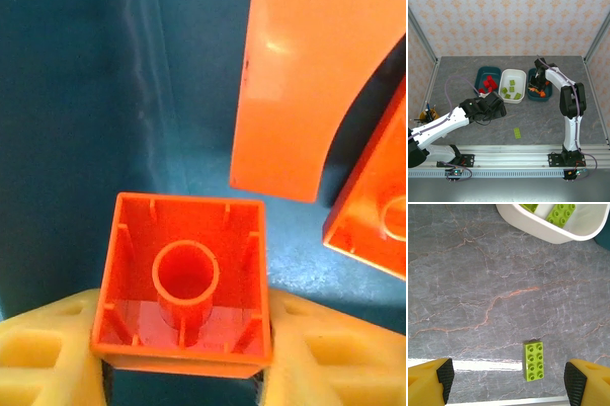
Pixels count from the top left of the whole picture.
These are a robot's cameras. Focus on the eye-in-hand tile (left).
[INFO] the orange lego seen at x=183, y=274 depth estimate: 8.9 cm.
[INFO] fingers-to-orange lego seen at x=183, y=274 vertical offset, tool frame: 1.1 cm up.
